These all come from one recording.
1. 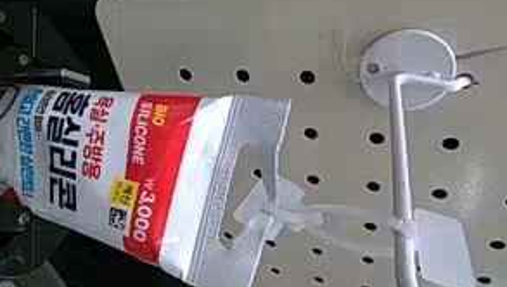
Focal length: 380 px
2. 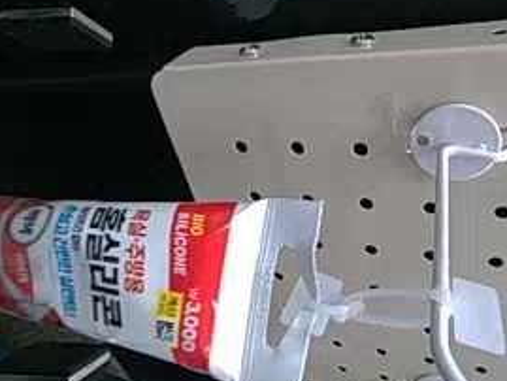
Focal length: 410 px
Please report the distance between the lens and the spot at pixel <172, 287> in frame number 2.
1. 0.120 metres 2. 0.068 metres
1

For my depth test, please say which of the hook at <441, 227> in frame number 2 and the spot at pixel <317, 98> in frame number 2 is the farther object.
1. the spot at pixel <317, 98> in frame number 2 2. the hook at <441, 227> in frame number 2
1

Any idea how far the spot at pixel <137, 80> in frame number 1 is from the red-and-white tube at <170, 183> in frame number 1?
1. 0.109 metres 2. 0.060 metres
1

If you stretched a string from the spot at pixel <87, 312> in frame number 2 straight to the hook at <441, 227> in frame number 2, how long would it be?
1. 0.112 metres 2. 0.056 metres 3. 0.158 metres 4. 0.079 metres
1

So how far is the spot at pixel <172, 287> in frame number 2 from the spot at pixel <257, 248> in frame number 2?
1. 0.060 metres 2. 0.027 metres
2

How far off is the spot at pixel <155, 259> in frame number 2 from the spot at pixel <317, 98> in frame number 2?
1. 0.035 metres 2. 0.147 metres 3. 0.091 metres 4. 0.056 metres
3

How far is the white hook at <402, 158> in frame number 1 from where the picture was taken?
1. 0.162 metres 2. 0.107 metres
2

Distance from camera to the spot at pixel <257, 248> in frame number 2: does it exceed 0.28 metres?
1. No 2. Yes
1

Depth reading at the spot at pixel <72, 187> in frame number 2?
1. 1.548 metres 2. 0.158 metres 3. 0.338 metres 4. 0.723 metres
3

